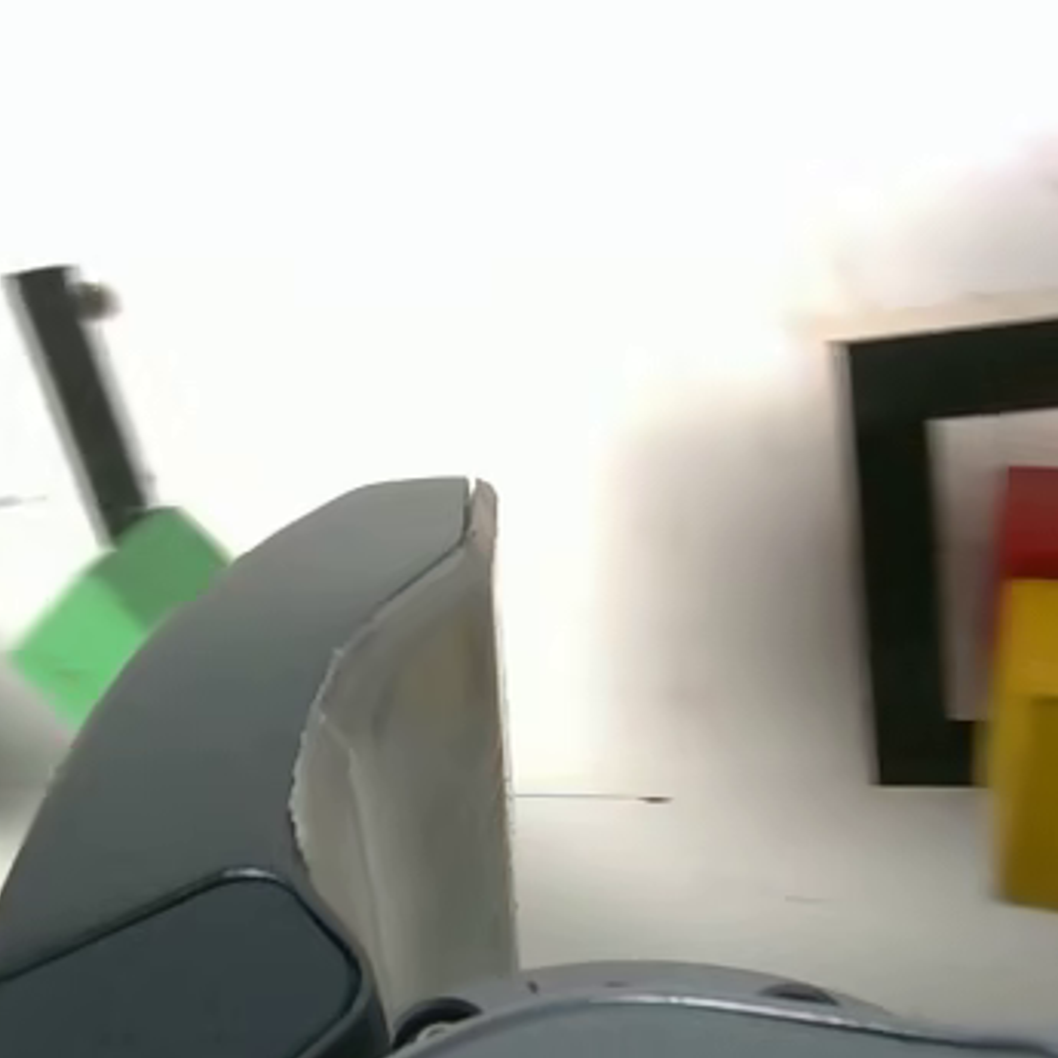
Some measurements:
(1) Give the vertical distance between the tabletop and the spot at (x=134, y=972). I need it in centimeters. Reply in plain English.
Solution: It's 20.3cm up.
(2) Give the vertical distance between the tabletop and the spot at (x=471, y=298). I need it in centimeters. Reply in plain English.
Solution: Its height is 0.0cm.
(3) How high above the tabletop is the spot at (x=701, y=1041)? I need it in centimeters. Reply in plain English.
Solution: It's 20.2cm up.
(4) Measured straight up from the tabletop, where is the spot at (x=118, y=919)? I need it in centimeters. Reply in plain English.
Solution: It's 19.9cm up.
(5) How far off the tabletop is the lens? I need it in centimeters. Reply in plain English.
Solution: The camera is at 24.5cm.
